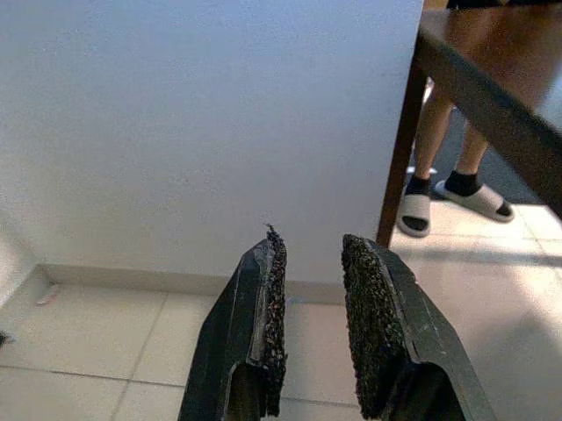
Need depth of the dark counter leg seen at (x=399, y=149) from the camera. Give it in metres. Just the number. 0.665
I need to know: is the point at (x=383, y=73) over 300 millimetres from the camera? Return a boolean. True
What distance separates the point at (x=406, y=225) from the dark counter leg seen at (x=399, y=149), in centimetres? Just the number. 45.9
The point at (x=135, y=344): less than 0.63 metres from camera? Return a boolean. False
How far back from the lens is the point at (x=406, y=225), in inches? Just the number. 42.0
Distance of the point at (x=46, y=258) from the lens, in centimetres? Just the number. 93.1
